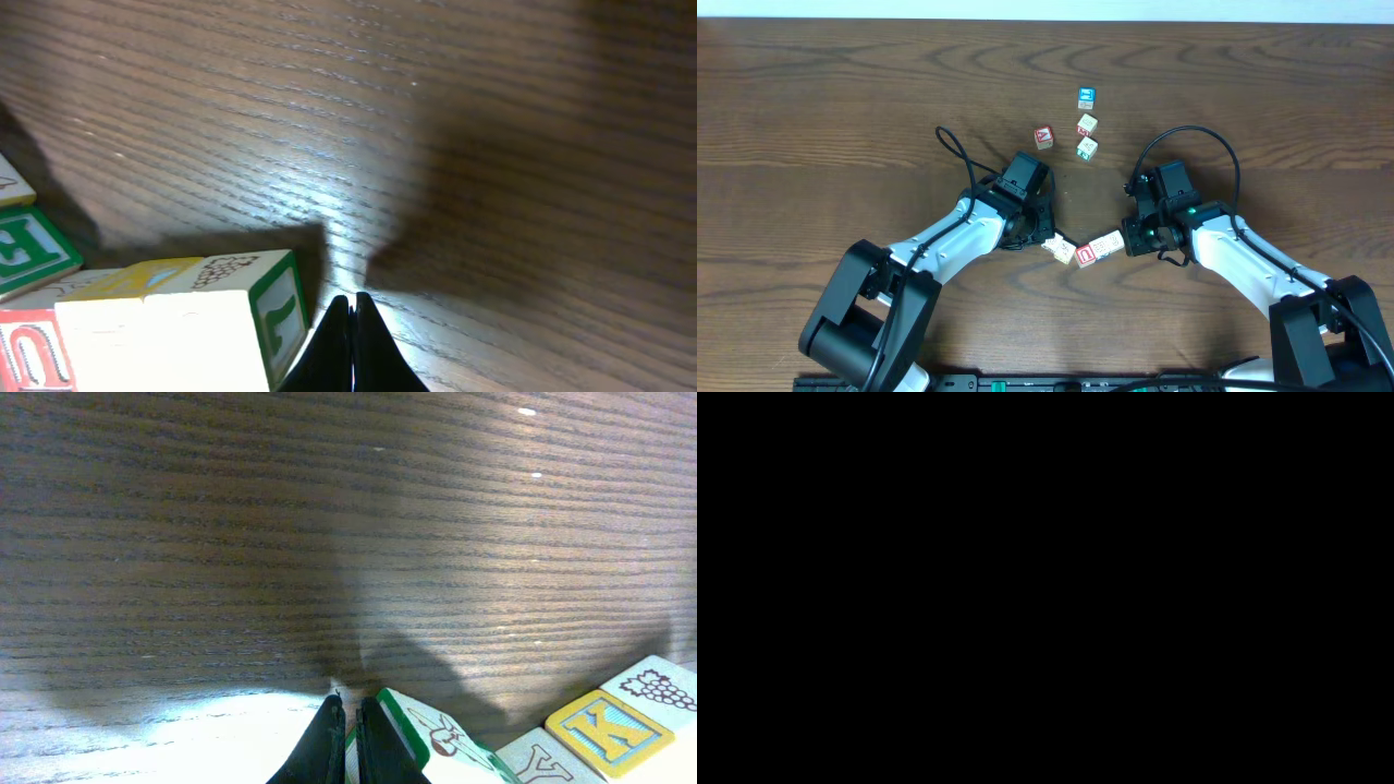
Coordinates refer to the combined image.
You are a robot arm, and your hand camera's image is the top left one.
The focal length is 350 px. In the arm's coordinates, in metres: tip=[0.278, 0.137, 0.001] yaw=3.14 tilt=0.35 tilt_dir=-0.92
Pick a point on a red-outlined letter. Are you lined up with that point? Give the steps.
Red-outlined letter: at (23, 351)
Spot straight below the gripper: (354, 302)
Offset right in the picture: about -0.095 m
Offset up in the picture: about -0.013 m
Picture right, in the arm's axes = (cos(yaw), sin(yaw)) = (cos(3.14), sin(3.14)) = (-1.000, 0.002)
Picture up, in the arm's axes = (-sin(yaw), cos(yaw)) = (-0.002, -1.000)
Move = offset right * picture right + offset up * picture up = -0.095 * (-1.000, 0.002) + (-0.013) * (-0.002, -1.000) = (0.095, 0.013) m
New position = tip + move = (0.278, 0.137) + (0.095, 0.013) = (0.373, 0.150) m
Length of the move = sqrt(0.095^2 + 0.013^2) = 0.096 m
Lined up (within 0.02 m)? 0.096 >= 0.02, so no
